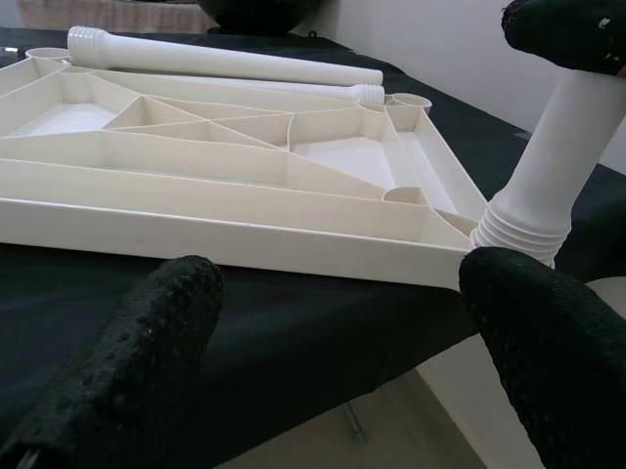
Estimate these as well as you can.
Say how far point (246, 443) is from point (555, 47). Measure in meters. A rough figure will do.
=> 0.26m
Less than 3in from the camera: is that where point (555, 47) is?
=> No
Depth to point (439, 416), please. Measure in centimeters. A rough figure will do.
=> 82cm
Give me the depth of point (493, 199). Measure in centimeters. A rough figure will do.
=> 25cm
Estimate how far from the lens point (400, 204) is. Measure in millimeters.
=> 274mm
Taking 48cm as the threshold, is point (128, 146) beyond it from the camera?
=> No
